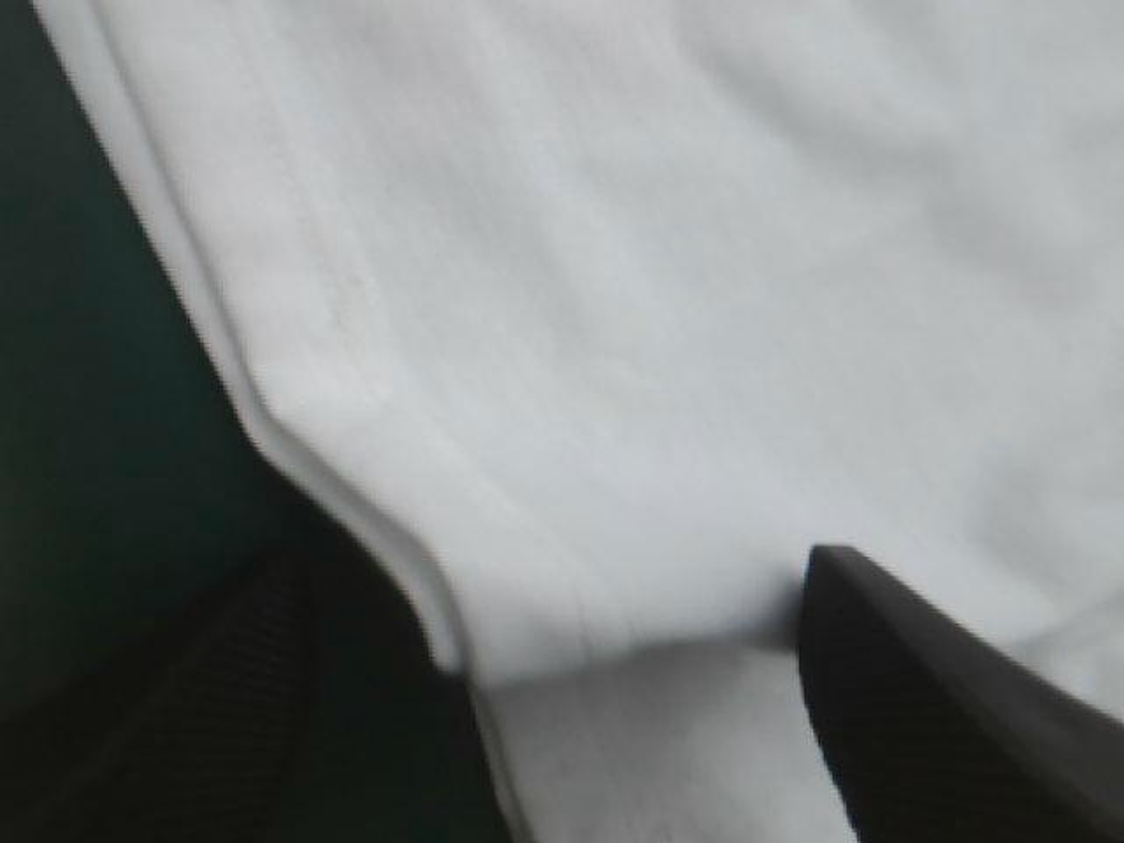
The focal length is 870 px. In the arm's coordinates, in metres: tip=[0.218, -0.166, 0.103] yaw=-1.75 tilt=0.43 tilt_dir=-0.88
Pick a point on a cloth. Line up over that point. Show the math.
Cloth: pixel (622, 302)
Going straight down, the gripper lands at: (566, 606)
Gap right in the picture ≈ 0.013 m
Gap up in the picture ≈ 0.042 m
Picture right, in the arm's axes = (cos(yaw), sin(yaw)) = (cos(-1.75), sin(-1.75)) = (-0.178, -0.984)
Picture up, in the arm's axes = (-sin(yaw), cos(yaw)) = (0.984, -0.178)
Move = gap right × picture right + gap up × picture up = 0.013 × (-0.178, -0.984) + 0.042 × (0.984, -0.178) = (0.039, -0.020) m
Goal = tip + move = (0.218, -0.166) + (0.039, -0.020) = (0.257, -0.186) m
Distance to move = √(0.039² + (-0.020)²) = 0.044 m
Lined up before the move (within 0.02 m)? 0.044 ≥ 0.02, so no
